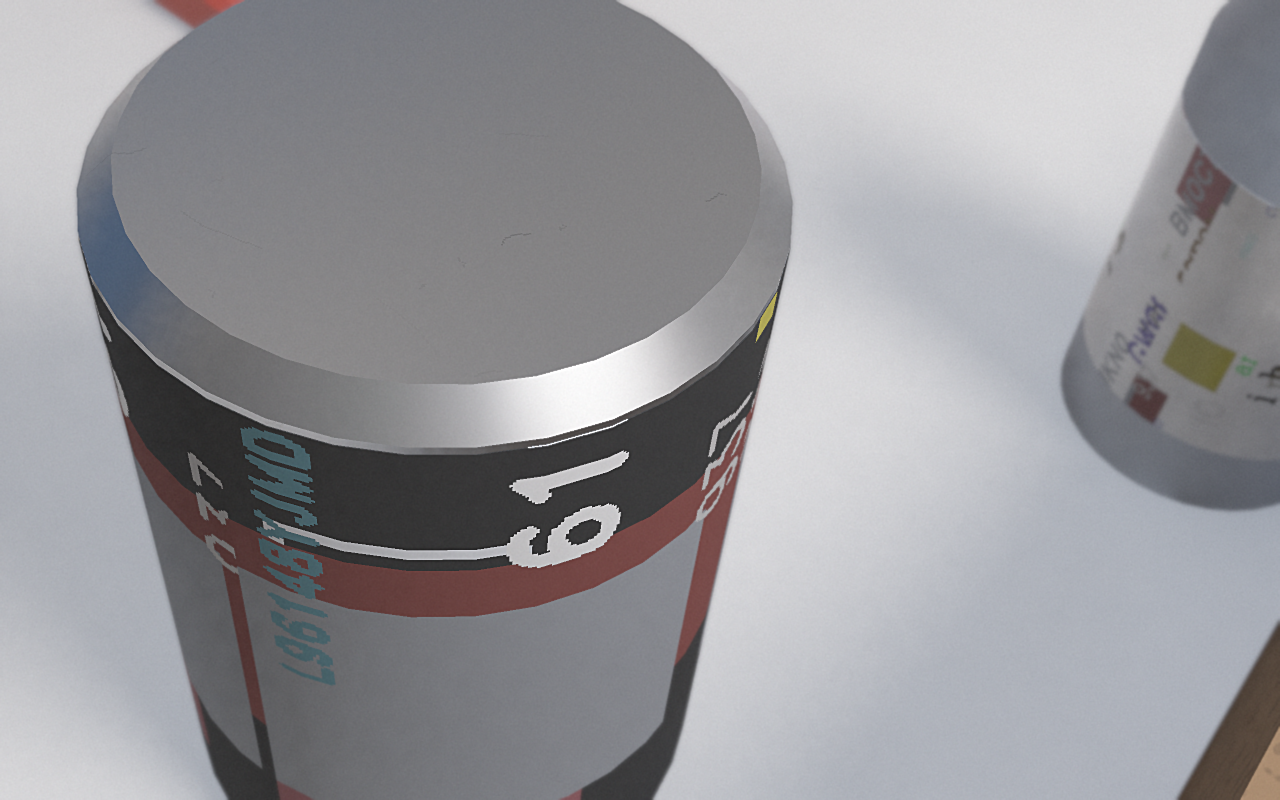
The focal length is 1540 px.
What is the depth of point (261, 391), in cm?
13.8
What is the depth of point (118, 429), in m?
0.269
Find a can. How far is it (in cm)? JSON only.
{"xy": [436, 382], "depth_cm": 13.8}
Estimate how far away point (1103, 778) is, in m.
0.242
